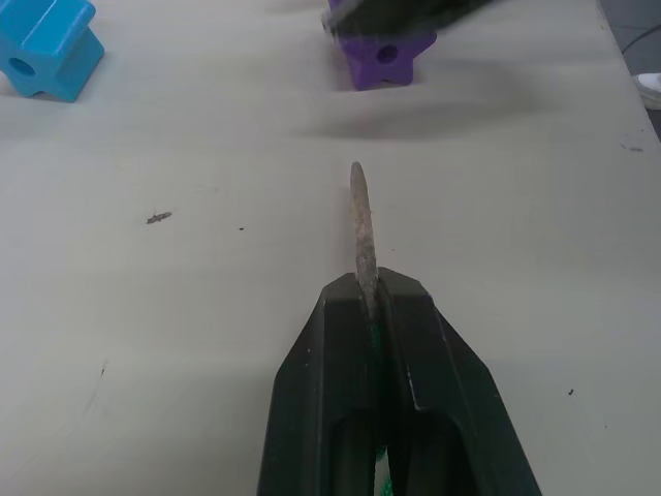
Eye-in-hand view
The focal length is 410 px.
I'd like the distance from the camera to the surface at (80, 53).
around 14 cm

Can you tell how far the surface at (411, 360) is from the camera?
around 7 cm

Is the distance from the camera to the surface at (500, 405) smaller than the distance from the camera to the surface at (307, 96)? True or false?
true

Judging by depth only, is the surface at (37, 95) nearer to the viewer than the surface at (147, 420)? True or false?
false

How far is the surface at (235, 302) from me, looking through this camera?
around 11 cm

